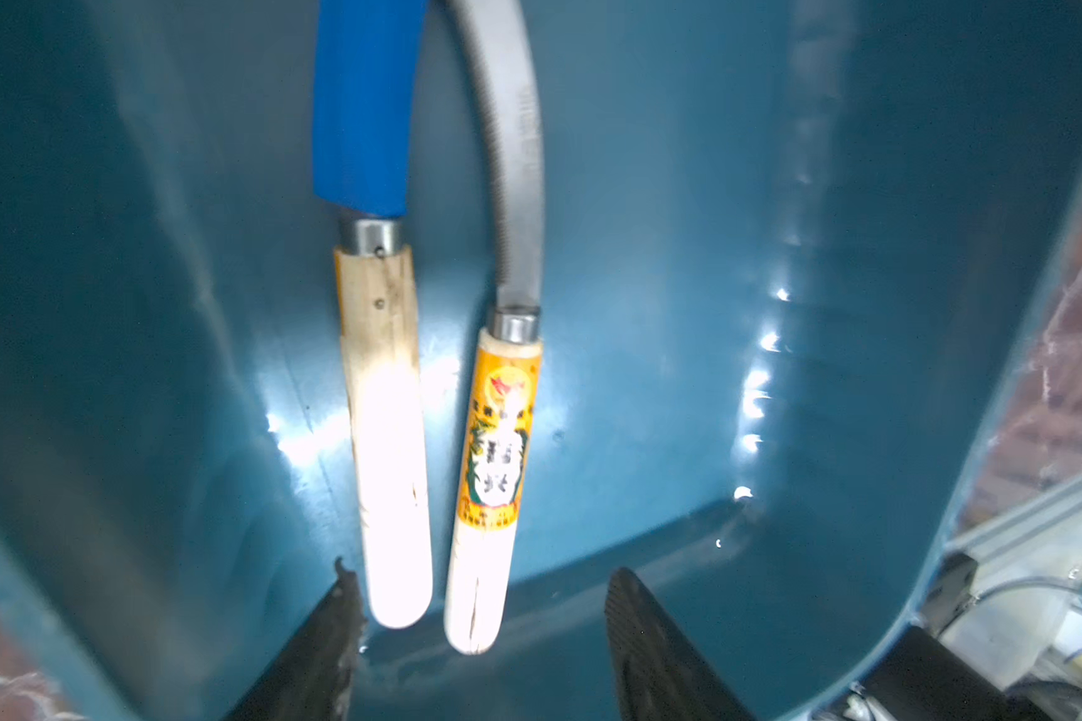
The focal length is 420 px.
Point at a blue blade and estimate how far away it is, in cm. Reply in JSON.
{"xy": [374, 5], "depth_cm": 10.0}
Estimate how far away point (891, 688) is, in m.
0.284
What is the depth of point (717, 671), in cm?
18.5
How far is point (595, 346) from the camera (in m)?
0.165
